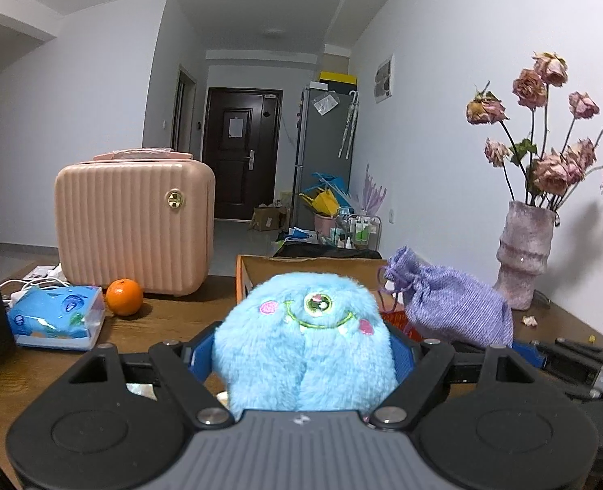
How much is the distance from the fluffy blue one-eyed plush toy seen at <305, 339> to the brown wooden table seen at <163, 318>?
That's roughly 39.1 centimeters.
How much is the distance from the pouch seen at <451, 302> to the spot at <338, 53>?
That's roughly 387.7 centimeters.
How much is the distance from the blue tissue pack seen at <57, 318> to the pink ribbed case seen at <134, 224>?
That's roughly 20.4 centimeters.
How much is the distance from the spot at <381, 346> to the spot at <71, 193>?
That's roughly 53.9 centimeters.
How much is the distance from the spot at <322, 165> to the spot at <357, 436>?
That's roughly 304.8 centimeters.
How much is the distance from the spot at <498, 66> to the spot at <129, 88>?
That's roughly 272.0 centimeters.
